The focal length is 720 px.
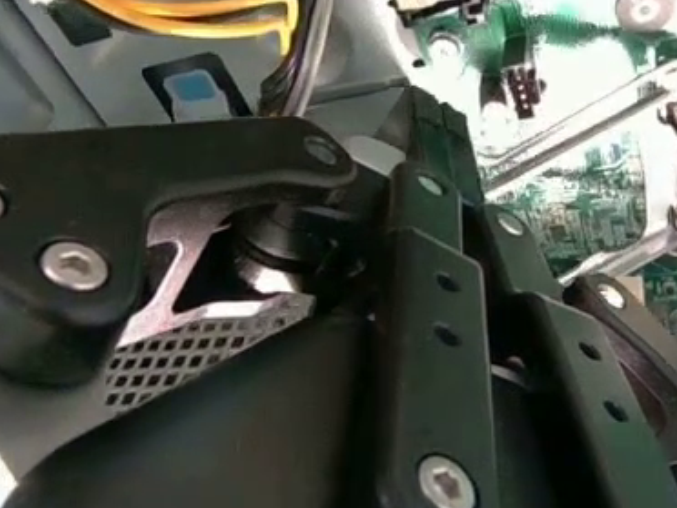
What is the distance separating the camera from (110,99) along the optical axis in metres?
0.214

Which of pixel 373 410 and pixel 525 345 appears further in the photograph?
pixel 525 345

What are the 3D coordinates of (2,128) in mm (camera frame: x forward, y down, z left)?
(189, -33, 87)

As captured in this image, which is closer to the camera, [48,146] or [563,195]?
[48,146]

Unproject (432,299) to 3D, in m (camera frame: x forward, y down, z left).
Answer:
(0.090, 0.006, -0.012)

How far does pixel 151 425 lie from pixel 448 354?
0.110ft

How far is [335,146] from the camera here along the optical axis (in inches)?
4.74

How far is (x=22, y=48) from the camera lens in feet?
0.649

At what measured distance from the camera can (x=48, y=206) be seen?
81 millimetres

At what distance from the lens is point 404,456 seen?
6.6 centimetres

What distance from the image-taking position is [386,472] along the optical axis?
64 mm

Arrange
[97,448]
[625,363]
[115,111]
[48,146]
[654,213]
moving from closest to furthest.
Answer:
[97,448] < [48,146] < [625,363] < [654,213] < [115,111]

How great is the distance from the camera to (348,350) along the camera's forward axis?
0.283 feet

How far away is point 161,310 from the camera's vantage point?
0.099 metres

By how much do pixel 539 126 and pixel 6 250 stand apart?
134 mm

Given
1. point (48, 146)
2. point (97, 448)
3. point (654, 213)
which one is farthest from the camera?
point (654, 213)

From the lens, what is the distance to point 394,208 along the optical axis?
0.114 meters

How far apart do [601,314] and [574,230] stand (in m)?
0.085

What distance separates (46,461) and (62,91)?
0.170 meters

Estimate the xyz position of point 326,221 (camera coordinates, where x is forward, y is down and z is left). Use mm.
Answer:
(114, -5, 2)

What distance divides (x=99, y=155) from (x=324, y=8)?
7.6 centimetres

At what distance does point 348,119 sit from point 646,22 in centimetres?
7.5
